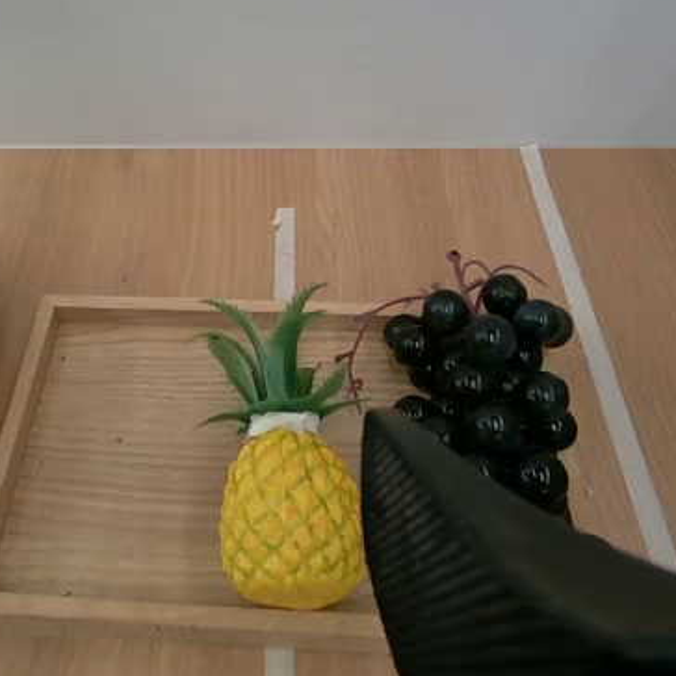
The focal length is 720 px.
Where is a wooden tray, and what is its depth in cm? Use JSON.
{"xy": [99, 511], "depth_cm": 32.4}
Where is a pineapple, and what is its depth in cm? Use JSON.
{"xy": [294, 554], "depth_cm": 25.5}
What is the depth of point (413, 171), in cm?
47.4
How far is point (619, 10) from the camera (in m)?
0.408
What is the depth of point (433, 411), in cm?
31.7
